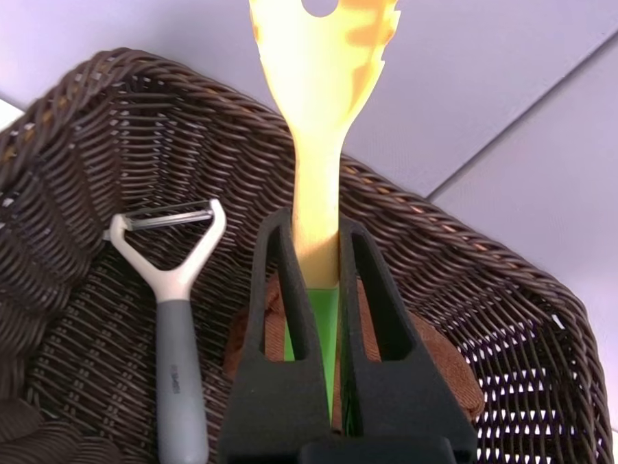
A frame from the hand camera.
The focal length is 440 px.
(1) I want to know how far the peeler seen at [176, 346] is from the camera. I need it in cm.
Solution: 22.1 cm.
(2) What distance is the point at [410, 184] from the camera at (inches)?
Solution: Estimated at 9.5 in.
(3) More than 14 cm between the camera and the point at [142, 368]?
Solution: yes
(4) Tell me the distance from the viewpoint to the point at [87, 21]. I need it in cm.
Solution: It's 22.1 cm away.
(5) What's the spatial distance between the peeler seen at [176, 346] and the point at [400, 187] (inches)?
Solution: Around 5.7 in, point to point.
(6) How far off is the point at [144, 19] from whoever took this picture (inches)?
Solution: 8.3 in, roughly.
